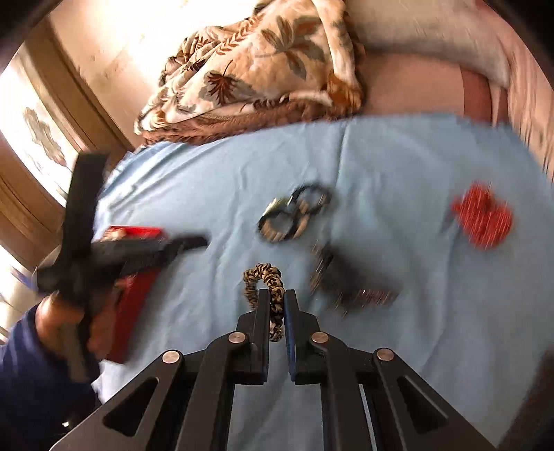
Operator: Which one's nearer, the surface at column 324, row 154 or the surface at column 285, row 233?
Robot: surface at column 285, row 233
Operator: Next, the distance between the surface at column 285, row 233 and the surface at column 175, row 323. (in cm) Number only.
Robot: 18.7
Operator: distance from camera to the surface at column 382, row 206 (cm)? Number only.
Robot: 23.5
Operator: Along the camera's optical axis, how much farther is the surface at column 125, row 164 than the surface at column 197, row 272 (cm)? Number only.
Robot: 41.7
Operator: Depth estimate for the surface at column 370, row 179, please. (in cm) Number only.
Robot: 26.6
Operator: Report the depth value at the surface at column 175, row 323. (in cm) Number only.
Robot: 24.1
